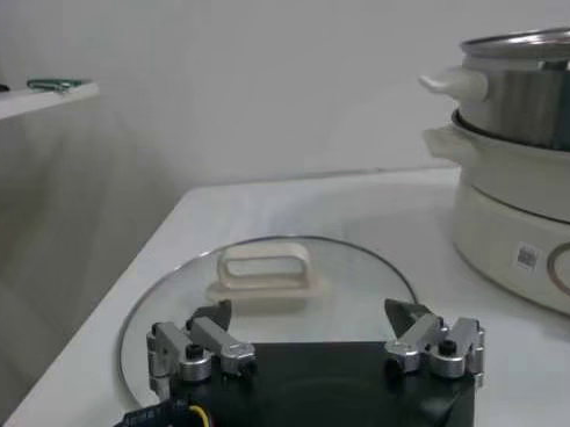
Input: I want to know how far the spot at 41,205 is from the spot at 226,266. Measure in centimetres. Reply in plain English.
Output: Around 62.7 cm, point to point.
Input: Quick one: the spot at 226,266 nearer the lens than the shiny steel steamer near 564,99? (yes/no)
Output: no
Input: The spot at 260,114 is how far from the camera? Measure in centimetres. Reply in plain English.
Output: Looks like 68.0 cm.
